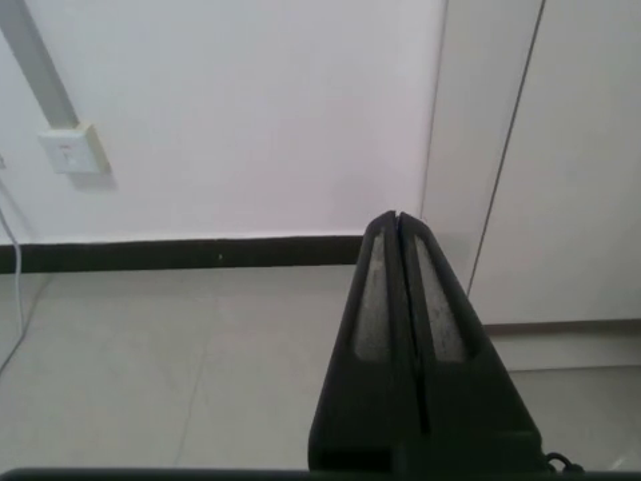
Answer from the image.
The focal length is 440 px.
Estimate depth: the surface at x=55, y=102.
about 27.2 in
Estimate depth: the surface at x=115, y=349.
about 31.0 in
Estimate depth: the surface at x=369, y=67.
about 26.1 in
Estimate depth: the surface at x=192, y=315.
about 32.5 in
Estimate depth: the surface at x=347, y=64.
about 26.1 in
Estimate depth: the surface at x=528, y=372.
about 28.5 in
